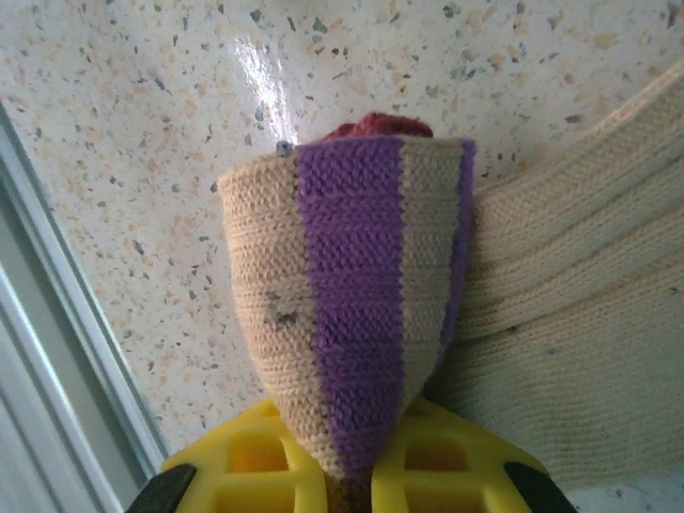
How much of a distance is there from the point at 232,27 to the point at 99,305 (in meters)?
0.11

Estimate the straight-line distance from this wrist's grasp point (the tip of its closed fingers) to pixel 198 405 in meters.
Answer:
0.07

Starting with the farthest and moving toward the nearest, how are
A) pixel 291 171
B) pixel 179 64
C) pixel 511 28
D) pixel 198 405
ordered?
pixel 198 405 > pixel 179 64 > pixel 511 28 > pixel 291 171

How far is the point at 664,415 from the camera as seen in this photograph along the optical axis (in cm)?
8.2

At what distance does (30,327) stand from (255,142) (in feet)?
0.44

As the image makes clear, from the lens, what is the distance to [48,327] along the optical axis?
0.552 ft

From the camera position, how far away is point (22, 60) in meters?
0.14

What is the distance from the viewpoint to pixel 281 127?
10.7cm

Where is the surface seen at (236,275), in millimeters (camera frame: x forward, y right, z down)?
(72, -18, 2)

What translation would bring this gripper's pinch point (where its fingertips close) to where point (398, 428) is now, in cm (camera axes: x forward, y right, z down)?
(-2.0, 0.8, -0.5)

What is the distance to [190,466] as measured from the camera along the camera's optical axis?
0.203 feet

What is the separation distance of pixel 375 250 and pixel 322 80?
0.185 feet

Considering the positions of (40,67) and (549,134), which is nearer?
(549,134)

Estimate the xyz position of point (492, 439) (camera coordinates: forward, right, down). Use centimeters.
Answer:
(6.9, 2.4, 3.0)

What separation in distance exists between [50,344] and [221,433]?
0.14 m

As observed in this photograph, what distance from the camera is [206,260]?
0.413 ft

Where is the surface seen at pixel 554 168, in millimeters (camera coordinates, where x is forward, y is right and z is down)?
(74, 37, -16)

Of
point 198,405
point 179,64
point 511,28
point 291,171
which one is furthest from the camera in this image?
point 198,405

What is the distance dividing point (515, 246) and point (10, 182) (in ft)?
0.57

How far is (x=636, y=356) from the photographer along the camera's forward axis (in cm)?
8.0

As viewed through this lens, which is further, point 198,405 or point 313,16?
point 198,405

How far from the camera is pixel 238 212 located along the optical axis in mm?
69

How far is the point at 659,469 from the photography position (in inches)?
3.38

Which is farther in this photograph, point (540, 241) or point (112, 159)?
point (112, 159)

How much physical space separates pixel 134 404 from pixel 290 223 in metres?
0.14

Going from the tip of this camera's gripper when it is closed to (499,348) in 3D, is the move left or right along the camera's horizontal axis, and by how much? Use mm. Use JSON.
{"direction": "right", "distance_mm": 31}

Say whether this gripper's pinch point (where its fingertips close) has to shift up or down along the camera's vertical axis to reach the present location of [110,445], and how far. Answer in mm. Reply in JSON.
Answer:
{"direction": "down", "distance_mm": 44}
